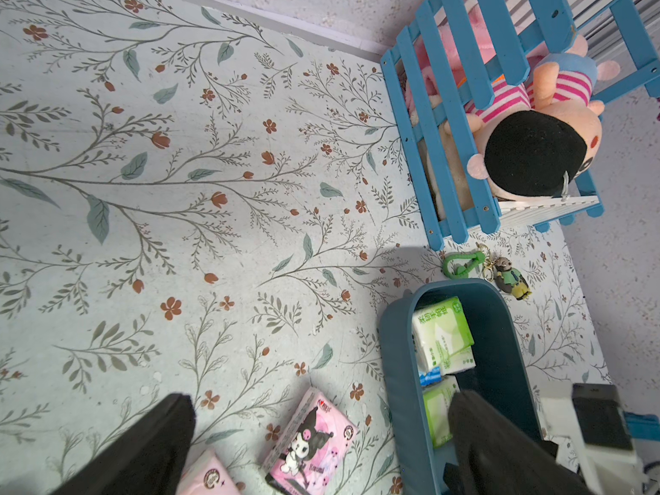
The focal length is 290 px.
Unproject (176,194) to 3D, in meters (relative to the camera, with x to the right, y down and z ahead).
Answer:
(-0.148, -0.048, 0.275)

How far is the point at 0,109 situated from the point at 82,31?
104 millimetres

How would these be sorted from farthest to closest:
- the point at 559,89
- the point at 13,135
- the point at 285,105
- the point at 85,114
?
the point at 559,89, the point at 285,105, the point at 85,114, the point at 13,135

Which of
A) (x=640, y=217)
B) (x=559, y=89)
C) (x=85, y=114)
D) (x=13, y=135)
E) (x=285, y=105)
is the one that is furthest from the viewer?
(x=640, y=217)

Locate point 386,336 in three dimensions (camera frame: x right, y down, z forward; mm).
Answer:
(62, 92, 317)

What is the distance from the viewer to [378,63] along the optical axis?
46.6 centimetres

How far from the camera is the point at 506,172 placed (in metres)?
0.325

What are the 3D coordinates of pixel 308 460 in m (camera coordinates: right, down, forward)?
(-0.018, 0.166, 0.239)

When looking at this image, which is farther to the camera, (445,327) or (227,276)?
(445,327)

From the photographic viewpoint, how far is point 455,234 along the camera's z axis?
1.225 feet

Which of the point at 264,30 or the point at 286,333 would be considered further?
the point at 264,30

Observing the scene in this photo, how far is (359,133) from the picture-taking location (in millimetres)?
406

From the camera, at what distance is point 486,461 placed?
0.076m

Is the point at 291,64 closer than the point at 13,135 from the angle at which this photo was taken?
No

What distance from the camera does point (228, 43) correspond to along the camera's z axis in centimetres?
34.5

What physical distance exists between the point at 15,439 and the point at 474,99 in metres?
0.495

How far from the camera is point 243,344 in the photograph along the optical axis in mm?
268

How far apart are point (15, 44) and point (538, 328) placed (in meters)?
0.726

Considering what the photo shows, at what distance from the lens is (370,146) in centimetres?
40.9

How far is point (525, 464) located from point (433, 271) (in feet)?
1.152

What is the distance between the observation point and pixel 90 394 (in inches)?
8.31

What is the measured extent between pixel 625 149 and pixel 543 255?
0.835 feet

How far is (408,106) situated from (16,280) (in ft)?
1.544
